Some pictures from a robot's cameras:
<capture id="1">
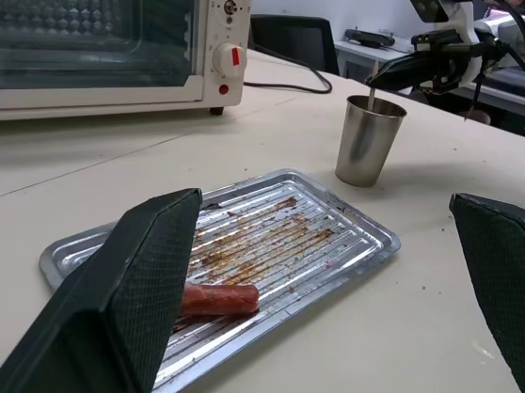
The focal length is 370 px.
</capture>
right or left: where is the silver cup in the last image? Right
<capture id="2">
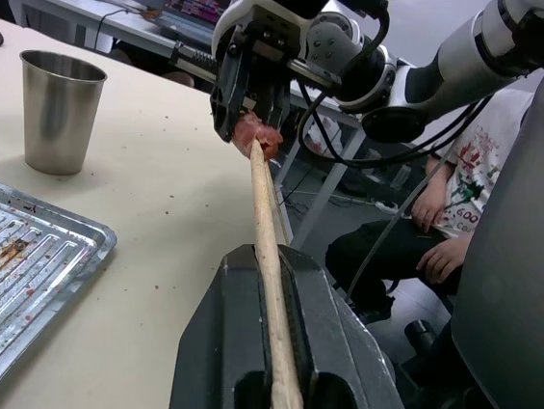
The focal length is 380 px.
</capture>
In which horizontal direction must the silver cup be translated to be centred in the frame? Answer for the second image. Right
